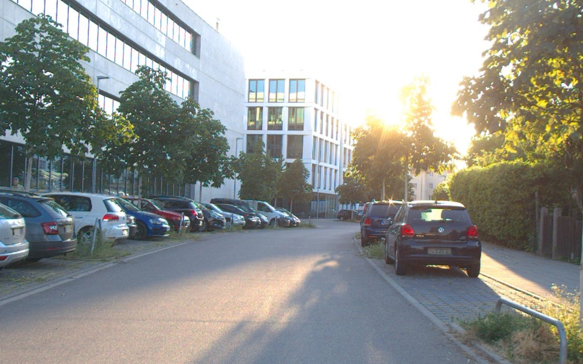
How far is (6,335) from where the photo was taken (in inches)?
287

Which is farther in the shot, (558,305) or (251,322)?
(251,322)

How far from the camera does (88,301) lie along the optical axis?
385 inches

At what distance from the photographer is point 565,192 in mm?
22709

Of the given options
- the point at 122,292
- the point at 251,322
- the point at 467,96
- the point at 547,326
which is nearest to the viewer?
the point at 547,326

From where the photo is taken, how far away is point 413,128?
61.4 feet

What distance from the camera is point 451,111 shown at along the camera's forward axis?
7541 millimetres

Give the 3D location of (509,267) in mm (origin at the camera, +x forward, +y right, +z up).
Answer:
(15708, 4821, -1803)

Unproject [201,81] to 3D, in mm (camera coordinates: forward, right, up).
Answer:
(54333, -7084, 7486)

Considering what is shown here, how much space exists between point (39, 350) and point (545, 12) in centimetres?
619

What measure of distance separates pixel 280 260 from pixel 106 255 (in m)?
4.17

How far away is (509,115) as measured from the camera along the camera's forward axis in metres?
7.84

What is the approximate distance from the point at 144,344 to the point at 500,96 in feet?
14.4

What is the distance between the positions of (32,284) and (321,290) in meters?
4.78

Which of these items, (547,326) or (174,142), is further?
(174,142)

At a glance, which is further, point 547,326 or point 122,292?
point 122,292

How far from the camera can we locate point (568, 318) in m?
6.40

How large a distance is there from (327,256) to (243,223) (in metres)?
21.8

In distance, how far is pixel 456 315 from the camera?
8.78 meters

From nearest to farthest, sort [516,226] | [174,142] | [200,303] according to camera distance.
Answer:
[200,303] < [516,226] < [174,142]

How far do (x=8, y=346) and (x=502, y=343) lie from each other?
4.89 meters

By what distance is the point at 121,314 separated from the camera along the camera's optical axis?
8.77m

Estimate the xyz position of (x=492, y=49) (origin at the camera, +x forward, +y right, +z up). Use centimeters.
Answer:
(802, 225, 142)
